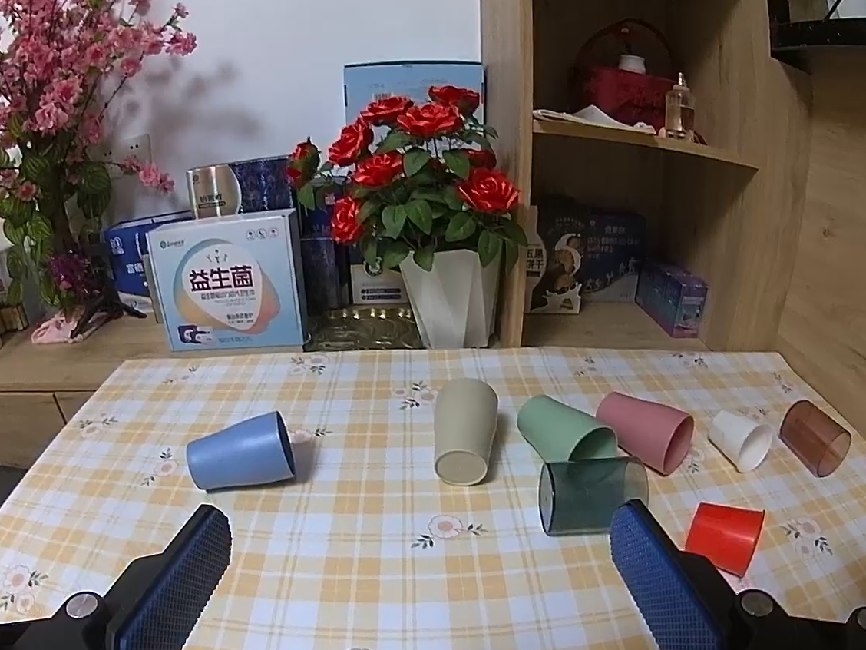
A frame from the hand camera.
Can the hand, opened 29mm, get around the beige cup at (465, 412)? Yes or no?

no

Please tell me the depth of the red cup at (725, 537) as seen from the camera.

about 329mm

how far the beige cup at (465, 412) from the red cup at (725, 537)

about 289mm

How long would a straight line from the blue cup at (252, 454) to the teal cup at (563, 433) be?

about 309mm

